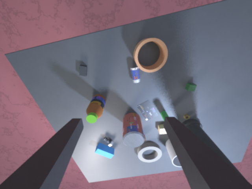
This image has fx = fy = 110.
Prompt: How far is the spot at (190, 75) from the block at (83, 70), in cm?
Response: Roughly 36.1 cm.

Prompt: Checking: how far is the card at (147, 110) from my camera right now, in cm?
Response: 44.7 cm from the camera.

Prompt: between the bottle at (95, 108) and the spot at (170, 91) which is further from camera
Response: Looks like the spot at (170, 91).

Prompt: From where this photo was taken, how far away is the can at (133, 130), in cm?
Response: Around 35.8 cm.

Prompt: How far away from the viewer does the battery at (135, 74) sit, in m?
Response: 0.355 m from the camera.

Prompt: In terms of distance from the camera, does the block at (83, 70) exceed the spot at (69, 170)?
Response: Nope

